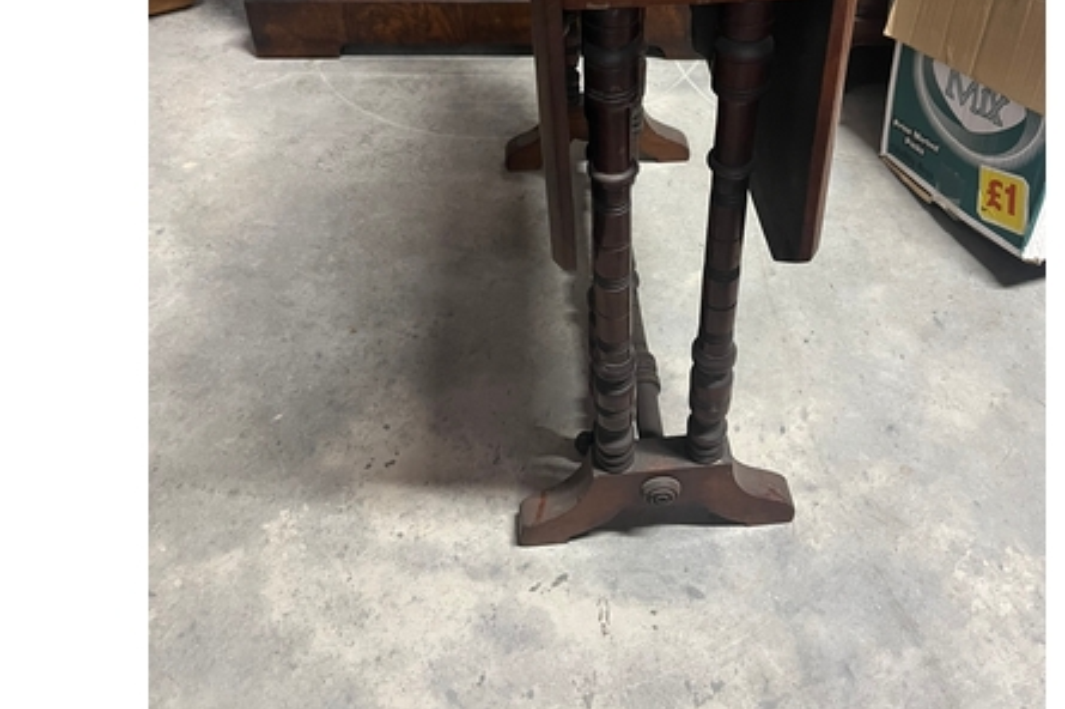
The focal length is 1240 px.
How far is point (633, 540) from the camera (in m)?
1.183
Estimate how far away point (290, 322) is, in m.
1.400
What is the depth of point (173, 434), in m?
1.274
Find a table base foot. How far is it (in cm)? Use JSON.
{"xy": [654, 497], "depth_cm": 115.9}
